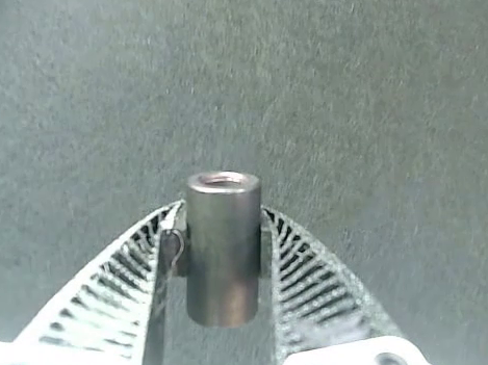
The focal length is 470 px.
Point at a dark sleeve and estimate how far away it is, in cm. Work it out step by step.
Location: (223, 255)
Edges: (189, 247), (261, 250)
Size in pixels = √((261 − 189)² + (250 − 247)²) = 72 px
Real size ≈ 1.8 cm
Depth = focal length × real size / size in pixels = 470 × 1.8 / 72 = 11.8 cm
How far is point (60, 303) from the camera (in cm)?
9.1
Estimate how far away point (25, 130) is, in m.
0.203
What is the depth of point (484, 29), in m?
0.281
